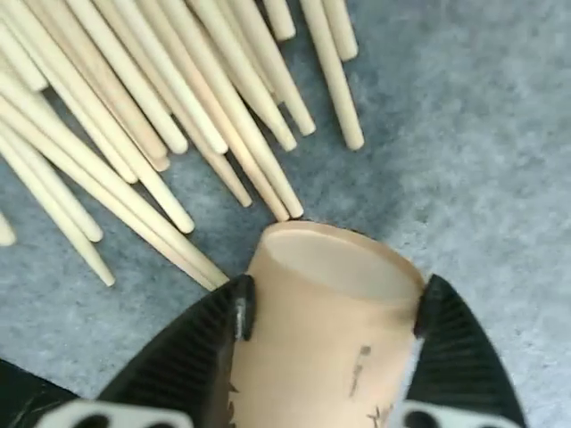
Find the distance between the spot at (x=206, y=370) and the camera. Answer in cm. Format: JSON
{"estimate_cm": 9.0}
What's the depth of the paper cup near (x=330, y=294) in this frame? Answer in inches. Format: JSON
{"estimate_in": 4.1}
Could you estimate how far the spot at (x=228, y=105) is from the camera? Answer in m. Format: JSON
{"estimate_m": 0.116}
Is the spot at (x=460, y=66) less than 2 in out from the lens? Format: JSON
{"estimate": false}
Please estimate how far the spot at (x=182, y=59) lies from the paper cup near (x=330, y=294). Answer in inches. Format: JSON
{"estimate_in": 3.0}
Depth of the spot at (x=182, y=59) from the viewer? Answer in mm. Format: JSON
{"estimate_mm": 110}
